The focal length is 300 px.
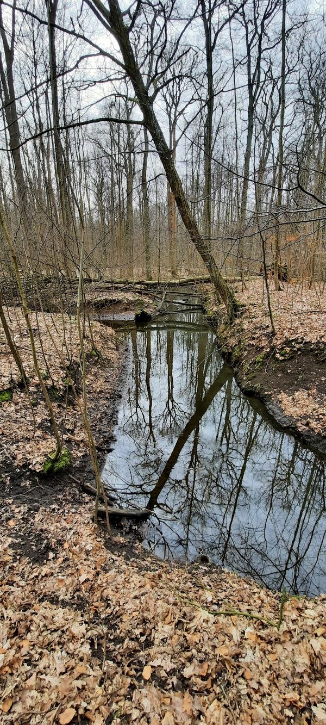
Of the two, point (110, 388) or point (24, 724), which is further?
point (110, 388)

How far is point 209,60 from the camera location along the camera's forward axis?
9609 millimetres

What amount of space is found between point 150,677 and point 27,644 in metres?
0.86

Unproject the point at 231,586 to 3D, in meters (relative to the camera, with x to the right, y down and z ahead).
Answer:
(0.67, 2.19, 2.95)

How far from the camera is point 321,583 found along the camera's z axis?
311 centimetres

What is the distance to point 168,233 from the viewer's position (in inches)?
682

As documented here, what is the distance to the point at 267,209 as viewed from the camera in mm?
4848

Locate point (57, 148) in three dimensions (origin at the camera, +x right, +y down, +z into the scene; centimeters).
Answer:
(-217, -438, 617)

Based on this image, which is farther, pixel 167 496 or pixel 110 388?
pixel 110 388

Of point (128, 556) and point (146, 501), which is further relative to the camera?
point (146, 501)

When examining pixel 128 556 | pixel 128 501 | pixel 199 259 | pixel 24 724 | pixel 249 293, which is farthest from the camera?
pixel 199 259

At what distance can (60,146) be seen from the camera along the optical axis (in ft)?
12.9

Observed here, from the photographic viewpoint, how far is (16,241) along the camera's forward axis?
6246 mm

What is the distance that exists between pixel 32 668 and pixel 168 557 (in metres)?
1.72

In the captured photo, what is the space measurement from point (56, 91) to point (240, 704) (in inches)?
261

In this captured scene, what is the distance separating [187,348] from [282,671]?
9.41 meters

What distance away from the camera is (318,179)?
10438mm

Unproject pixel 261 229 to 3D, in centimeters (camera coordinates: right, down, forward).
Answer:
(120, -161, 366)

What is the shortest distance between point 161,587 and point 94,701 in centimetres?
104

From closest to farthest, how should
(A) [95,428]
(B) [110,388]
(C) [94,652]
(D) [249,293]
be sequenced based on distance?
(C) [94,652]
(A) [95,428]
(B) [110,388]
(D) [249,293]

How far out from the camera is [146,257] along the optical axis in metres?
16.1

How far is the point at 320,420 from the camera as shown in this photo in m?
5.27

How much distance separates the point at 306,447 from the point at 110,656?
4.20m
